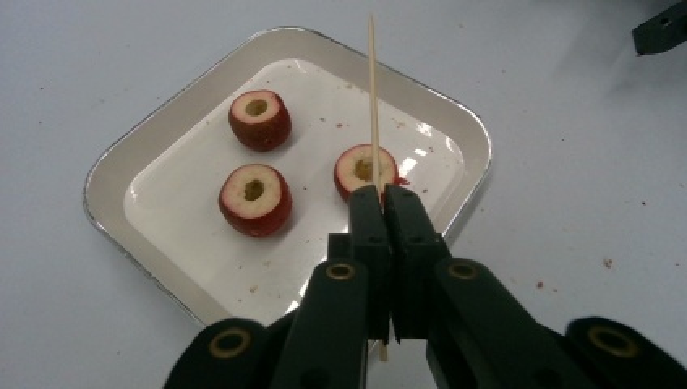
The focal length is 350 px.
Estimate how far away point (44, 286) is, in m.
0.155
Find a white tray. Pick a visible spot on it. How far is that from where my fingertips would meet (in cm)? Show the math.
Where the fingertips would meet: at (373, 217), depth ≈ 11.4 cm
White tray: at (232, 274), depth ≈ 15.3 cm
Forward = object depth - fingertip depth = 15.3 - 11.4 = 3.9 cm
Right of the fingertips ≈ -5.8 cm
Down from the fingertips ≈ 2.7 cm
Straight-line distance = sqrt(forward^2 + right^2 + down^2) = sqrt(3.9^2 + (-5.8)^2 + 2.7^2) = 7.5 cm
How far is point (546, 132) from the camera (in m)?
0.191
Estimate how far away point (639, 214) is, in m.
0.166
